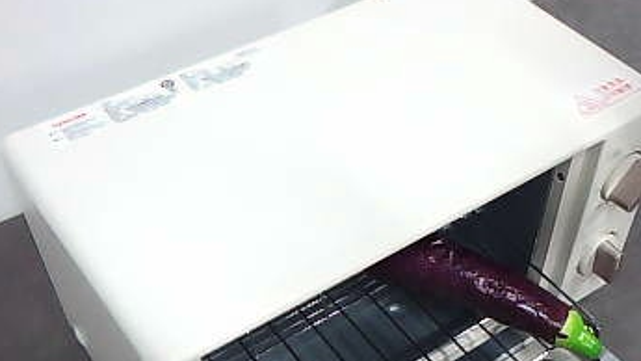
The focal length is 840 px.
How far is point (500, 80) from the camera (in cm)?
53.4
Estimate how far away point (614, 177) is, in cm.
54.4
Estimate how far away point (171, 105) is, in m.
0.519
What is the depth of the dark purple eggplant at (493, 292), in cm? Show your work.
True span: about 3.5 cm
Edges: (485, 317), (503, 266)
Apparent span = sqrt((503 - 485)^2 + (317 - 266)^2) = 54 px
Depth = focal length * true span / apparent span = 840 * 3.5 / 54 = 54.4 cm
